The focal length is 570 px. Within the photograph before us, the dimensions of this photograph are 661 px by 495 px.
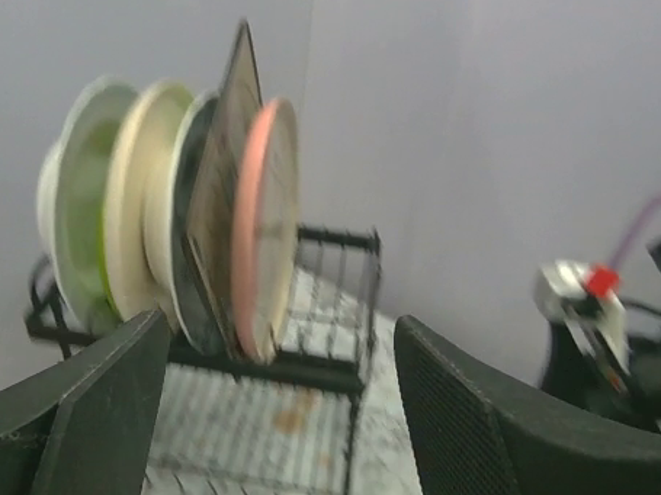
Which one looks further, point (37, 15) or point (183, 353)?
point (37, 15)

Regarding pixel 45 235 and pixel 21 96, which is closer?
pixel 45 235

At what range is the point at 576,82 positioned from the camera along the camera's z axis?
627 millimetres

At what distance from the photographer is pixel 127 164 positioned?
0.368 m

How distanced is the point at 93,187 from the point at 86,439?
342 mm

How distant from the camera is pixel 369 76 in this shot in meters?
0.784

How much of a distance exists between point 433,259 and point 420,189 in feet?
0.333

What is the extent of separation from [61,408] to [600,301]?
385 mm

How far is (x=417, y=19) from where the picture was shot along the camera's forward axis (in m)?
0.714

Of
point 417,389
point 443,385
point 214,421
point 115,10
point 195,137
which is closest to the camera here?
point 443,385

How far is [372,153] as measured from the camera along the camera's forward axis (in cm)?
82.5

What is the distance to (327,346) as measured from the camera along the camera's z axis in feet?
2.593

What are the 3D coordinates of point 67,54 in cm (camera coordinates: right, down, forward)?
(-25.9, -19.1, 54.2)

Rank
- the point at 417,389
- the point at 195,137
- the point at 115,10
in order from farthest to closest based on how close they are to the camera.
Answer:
the point at 115,10 > the point at 195,137 > the point at 417,389

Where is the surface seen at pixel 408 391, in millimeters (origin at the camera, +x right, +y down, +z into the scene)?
(18, 33, 134)

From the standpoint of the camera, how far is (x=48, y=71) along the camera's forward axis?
20.95 inches

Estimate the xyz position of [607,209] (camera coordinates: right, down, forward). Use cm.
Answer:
(30.4, -4.1, 65.1)

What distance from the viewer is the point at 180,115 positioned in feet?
1.482

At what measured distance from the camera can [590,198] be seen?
2.164 ft

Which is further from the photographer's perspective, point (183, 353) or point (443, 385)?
point (183, 353)

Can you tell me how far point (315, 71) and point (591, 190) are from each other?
410 mm

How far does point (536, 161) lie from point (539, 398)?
639mm

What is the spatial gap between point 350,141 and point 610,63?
0.354 meters
